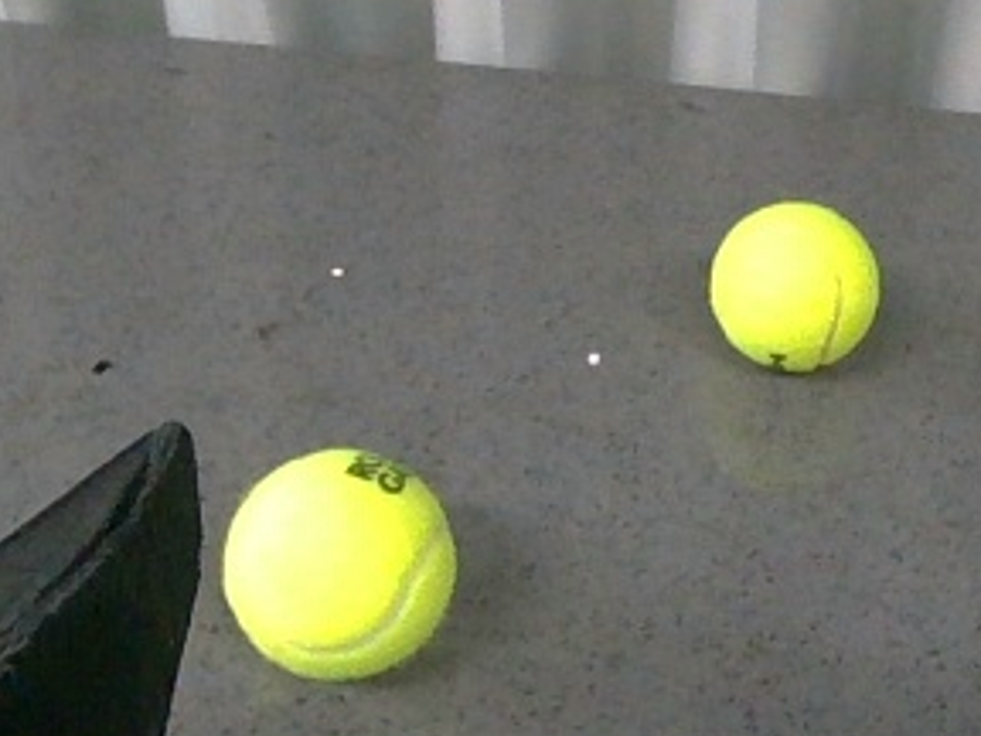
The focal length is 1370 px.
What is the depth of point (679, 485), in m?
0.485
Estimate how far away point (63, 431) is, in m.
0.490
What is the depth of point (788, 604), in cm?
44.2
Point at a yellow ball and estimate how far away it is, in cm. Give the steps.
Location: (335, 540)
Edge pixels: (226, 565), (454, 565)
Span in the image = 454 - 226 = 228 px
True span ≈ 6.4 cm
Distance = focal length * true span / span in the image = 1370 * 6.4 / 228 = 38.5 cm
